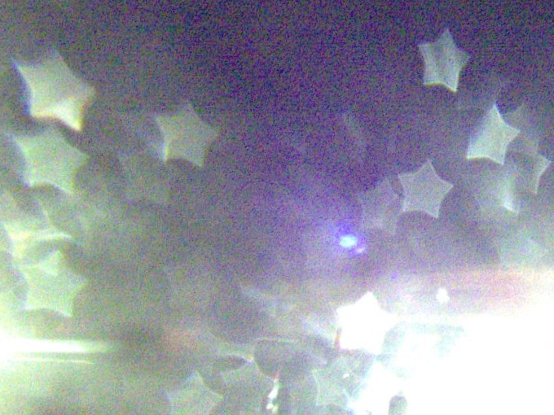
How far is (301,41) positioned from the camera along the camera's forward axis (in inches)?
52.1

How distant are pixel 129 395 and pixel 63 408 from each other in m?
2.25

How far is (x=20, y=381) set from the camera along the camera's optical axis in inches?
898

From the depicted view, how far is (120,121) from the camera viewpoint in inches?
53.4

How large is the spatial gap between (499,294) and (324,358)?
2317 centimetres

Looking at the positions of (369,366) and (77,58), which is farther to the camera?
(369,366)

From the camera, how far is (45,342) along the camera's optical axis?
4049cm

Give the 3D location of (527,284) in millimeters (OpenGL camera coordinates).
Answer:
(9667, -2816, -30408)

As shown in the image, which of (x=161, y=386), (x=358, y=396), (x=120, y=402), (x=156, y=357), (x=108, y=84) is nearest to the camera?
(x=108, y=84)

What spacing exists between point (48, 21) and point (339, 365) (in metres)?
8.33

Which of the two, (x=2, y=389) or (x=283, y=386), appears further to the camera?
(x=2, y=389)

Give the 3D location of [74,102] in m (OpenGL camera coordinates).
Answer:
(-0.32, 0.16, -1.44)

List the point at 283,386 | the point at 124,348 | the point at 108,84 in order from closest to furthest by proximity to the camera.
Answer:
the point at 108,84, the point at 283,386, the point at 124,348

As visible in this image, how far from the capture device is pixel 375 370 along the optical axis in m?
9.09

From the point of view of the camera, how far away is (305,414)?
9.19 meters

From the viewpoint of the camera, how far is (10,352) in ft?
118

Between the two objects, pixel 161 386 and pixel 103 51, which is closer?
pixel 103 51

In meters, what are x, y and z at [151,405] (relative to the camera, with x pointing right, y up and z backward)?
(-2.21, -3.45, -14.82)

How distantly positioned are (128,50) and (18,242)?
17.4 inches

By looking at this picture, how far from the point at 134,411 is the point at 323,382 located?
6.03 m

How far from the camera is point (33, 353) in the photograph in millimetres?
34025

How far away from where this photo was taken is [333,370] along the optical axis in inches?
350

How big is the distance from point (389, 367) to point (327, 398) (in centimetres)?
91
